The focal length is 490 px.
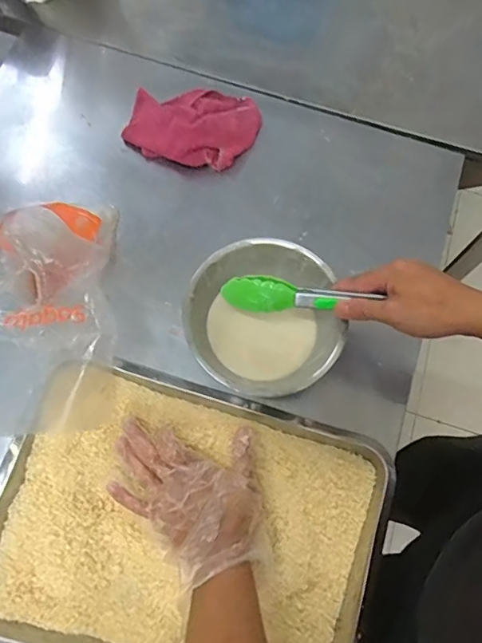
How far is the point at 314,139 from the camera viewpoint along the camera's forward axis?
0.671 m

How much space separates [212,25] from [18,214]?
16.84 inches

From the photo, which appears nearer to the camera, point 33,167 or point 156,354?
point 156,354

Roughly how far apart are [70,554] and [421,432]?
115.1 cm

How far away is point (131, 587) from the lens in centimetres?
51.0

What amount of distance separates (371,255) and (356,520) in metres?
0.324

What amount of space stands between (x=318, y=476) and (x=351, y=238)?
0.307 metres

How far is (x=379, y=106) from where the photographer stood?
745 mm

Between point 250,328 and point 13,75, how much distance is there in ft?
1.613

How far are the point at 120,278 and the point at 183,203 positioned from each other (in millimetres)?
129

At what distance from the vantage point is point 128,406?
0.532 metres

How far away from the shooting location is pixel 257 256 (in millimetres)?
551

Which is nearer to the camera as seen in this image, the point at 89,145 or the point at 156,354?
the point at 156,354

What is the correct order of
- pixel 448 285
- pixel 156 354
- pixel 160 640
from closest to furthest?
pixel 448 285 < pixel 160 640 < pixel 156 354

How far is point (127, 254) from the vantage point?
0.618 metres

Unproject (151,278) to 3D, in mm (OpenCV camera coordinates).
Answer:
(-113, -55, 614)

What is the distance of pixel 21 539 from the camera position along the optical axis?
0.494 metres

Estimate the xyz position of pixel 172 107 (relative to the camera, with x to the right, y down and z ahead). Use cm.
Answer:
(-9.0, -28.2, 64.5)

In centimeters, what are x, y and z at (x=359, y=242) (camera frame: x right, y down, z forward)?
(15.6, -10.4, 64.3)

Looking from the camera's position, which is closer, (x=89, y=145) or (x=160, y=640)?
(x=160, y=640)

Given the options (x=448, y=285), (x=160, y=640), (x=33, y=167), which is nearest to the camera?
(x=448, y=285)

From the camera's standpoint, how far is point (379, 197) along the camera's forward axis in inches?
25.88

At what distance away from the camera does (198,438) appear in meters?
0.533
